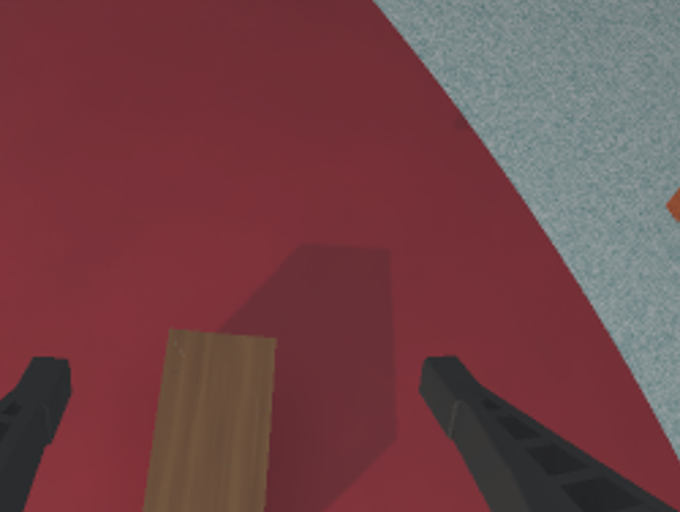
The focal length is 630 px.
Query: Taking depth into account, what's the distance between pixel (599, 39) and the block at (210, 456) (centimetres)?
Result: 183.9 cm
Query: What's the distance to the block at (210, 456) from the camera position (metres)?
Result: 0.200 m
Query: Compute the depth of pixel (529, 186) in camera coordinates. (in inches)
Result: 52.5 in
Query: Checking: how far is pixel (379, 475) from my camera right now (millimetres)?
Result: 252 mm
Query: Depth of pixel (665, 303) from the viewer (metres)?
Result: 1.227 m
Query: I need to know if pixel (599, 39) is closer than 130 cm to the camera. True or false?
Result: false
